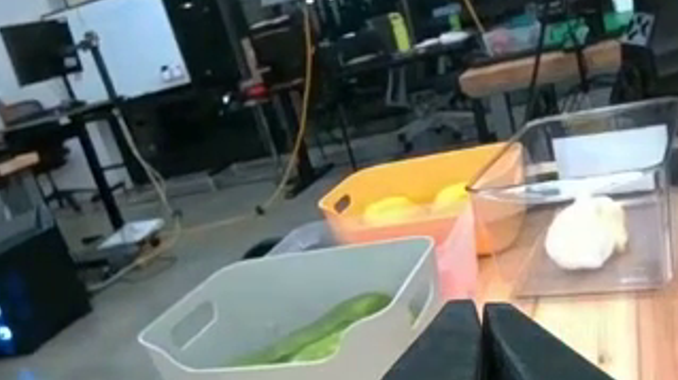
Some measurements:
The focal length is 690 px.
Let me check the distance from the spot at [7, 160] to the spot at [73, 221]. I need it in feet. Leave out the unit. 4.6
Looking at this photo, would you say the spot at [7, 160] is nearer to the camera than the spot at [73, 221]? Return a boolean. true
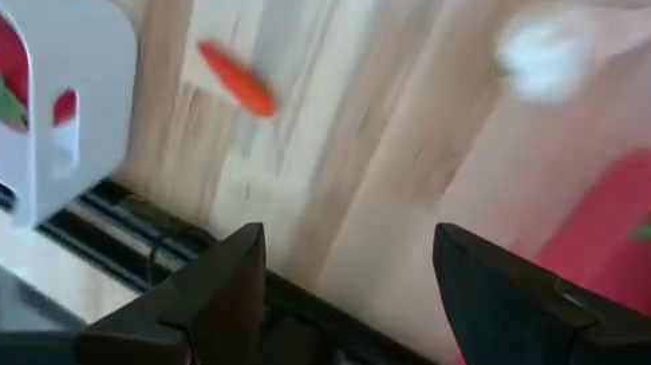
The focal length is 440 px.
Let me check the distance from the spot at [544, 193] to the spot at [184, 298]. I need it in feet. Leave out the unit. 0.7
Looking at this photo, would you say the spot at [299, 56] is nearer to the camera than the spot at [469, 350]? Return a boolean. false
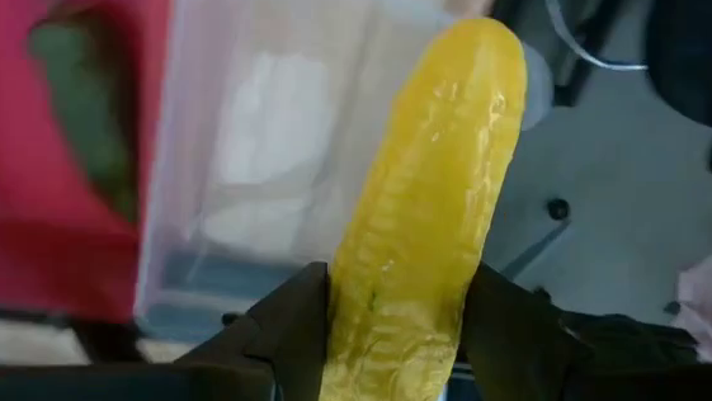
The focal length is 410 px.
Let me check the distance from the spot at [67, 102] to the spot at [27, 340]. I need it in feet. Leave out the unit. 0.8
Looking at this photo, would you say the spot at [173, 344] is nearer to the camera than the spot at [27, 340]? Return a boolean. true
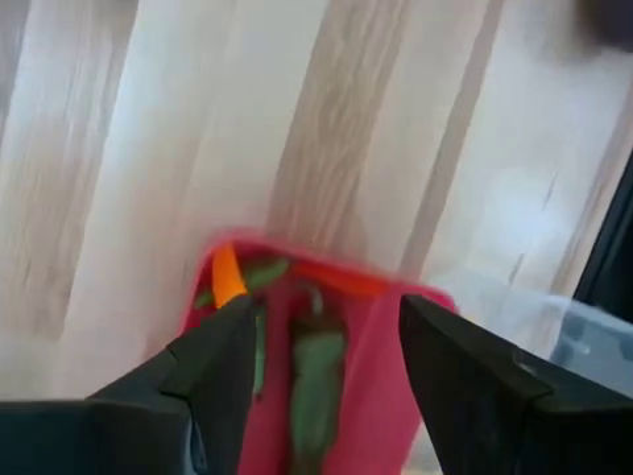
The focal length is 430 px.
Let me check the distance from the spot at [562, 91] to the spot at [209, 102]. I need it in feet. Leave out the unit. 0.7
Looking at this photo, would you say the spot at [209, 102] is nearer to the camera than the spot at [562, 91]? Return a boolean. true
